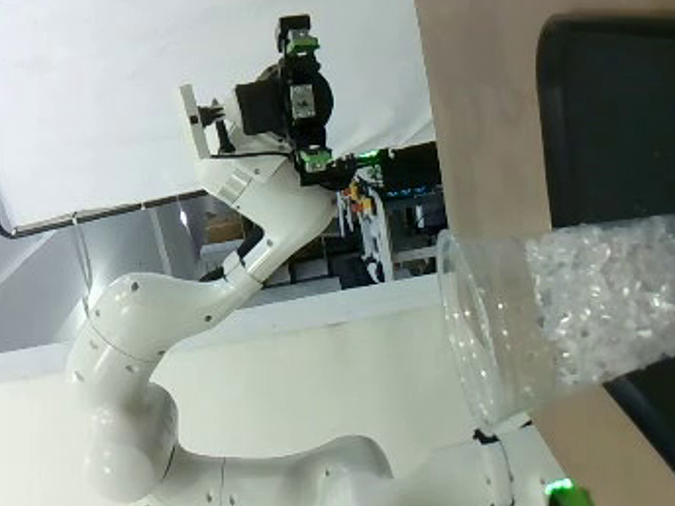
The segment joining the iced cup at (601, 306) and point (185, 6) has a length of 2.2m.
The distance from the camera to point (440, 457) minus the distance to the iced cup at (601, 306) comes out to 0.6m.
Relative to the camera, point (185, 6) is deeper than point (462, 473) by 1.3m.
Looking through the camera, point (22, 38) is about 2.2m away.
Point (81, 44) lies at roughly 2.2m from the camera.
